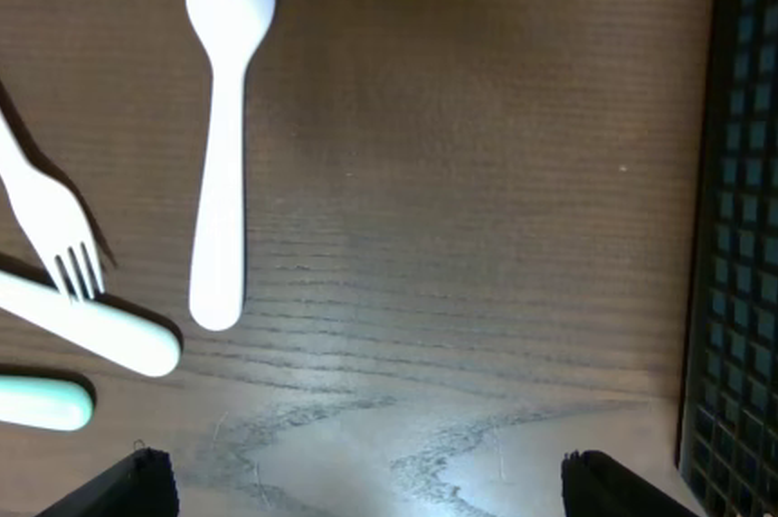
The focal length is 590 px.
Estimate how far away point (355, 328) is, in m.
0.248
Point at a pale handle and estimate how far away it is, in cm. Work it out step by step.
Pixel: (219, 235)
Endpoints: (217, 73), (217, 329)
Size in pixels = 329 − 73 = 256 px
True size ≈ 10.3 cm
Distance from the camera = focal length × true size / size in pixels = 590 × 10.3 / 256 = 23.7 cm
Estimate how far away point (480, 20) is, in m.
0.225
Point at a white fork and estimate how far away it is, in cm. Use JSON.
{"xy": [46, 208], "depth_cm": 23.4}
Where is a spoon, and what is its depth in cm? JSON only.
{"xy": [22, 400], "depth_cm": 25.0}
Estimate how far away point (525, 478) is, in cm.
26.0
